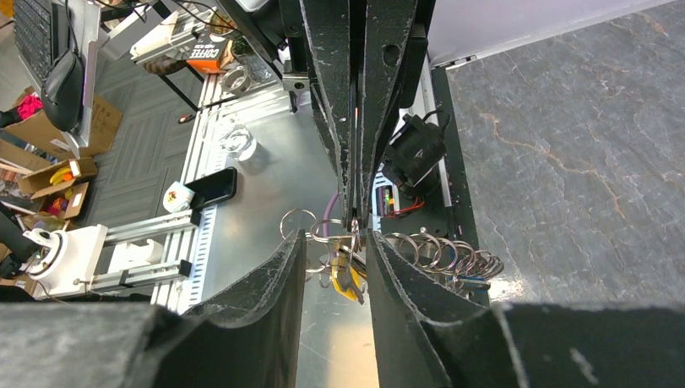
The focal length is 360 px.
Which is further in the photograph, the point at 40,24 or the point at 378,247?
the point at 40,24

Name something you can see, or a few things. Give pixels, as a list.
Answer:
- yellow-headed key (349, 278)
- blue-headed key (469, 284)

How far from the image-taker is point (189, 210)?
747 millimetres

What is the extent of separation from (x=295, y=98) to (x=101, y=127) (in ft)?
7.84

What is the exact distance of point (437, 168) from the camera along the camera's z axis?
23.67 inches

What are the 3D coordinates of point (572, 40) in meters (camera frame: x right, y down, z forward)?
(0.393, -0.263, 0.620)

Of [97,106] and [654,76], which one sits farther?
[97,106]

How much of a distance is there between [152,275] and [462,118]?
2.155 ft

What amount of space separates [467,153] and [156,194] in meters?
2.02

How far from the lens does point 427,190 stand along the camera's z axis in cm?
57.7

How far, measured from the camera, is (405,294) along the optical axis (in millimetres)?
83

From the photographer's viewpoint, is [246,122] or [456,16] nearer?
[456,16]

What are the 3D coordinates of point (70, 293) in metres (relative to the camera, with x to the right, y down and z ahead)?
(-0.574, 0.210, 0.756)

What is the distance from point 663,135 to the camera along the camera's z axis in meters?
0.50

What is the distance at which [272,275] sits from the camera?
0.314ft

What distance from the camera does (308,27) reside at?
15.1 cm

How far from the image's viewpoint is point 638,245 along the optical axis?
17.70 inches

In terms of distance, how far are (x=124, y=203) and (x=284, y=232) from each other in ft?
6.55
